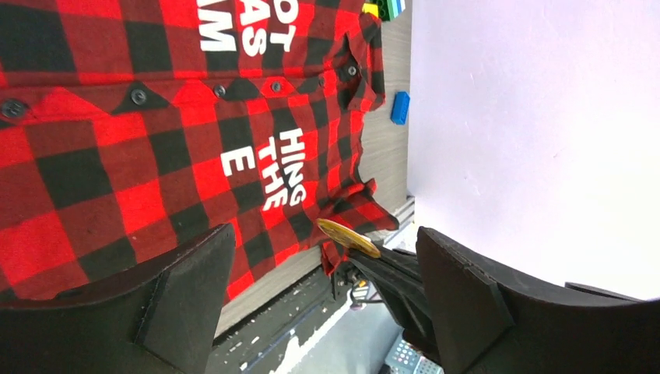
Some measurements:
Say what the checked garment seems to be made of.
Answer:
It seems to be made of a woven fabric, such as cotton flannel.
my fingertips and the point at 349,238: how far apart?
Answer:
About 61 millimetres.
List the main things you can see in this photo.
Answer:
Checked shirt, black gripper, blue object, gold-coloured disc, pale surface
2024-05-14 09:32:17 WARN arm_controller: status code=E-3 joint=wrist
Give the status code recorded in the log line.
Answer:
E-3
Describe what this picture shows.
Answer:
A black gripper is over a red and black checked shirt with white lettering, with a gold-coloured disc by one of its fingers and a small blue object off to the side.
